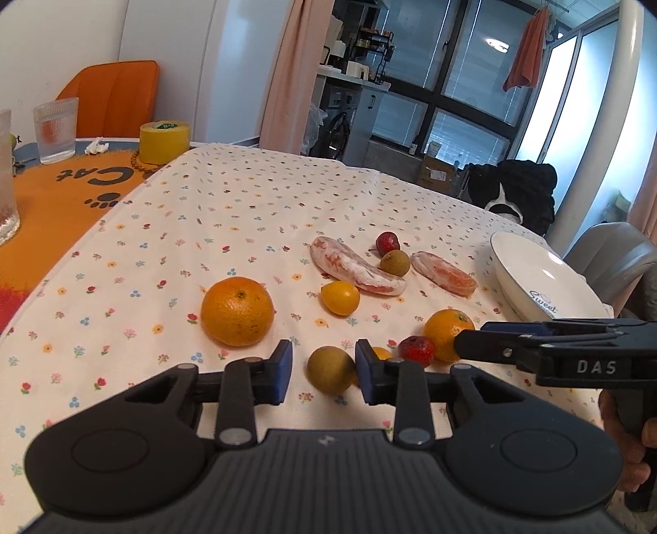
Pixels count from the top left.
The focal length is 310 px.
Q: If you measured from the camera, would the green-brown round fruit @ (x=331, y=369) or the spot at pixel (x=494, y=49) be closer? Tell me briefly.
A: The green-brown round fruit @ (x=331, y=369) is closest.
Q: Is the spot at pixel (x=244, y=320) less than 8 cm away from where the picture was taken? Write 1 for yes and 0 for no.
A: 0
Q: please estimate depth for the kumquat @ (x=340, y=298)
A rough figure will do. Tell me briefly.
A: Depth: 21 cm.
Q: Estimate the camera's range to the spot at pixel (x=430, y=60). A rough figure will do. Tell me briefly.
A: Estimated at 216 cm.
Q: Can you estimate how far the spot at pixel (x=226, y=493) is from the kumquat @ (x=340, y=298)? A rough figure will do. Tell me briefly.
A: roughly 17 cm
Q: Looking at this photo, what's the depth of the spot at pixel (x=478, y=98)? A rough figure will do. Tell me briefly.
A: Depth: 215 cm.
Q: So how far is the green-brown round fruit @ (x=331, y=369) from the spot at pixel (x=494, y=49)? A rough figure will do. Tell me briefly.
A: Estimated: 304 cm.
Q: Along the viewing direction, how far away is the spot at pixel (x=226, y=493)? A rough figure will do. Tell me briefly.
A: I'd say 4 cm.
